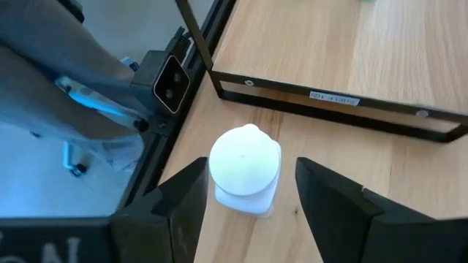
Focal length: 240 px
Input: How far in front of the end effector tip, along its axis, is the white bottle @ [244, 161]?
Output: 17mm.
